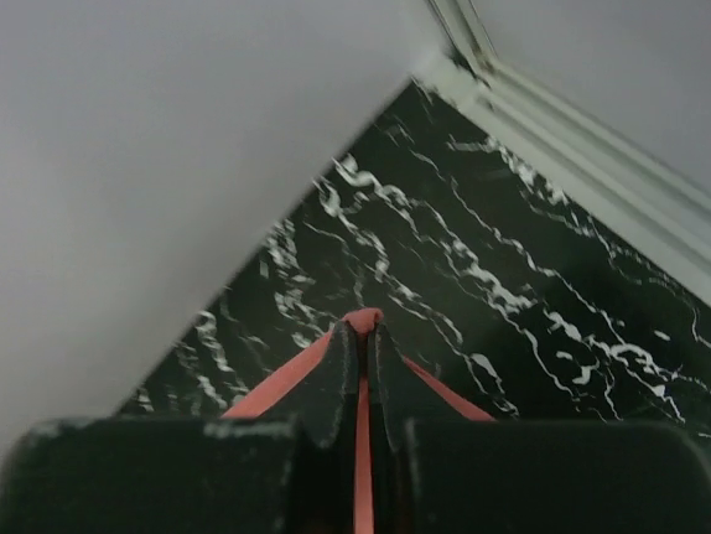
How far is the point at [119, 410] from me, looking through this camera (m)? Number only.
0.639
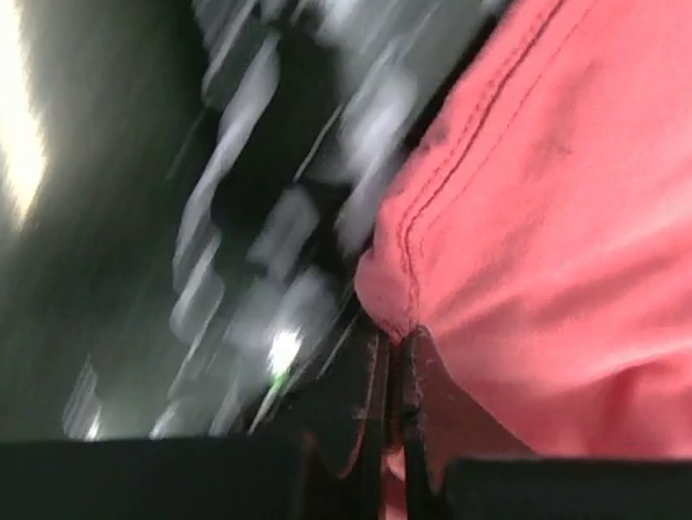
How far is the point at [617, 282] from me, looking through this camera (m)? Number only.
0.149
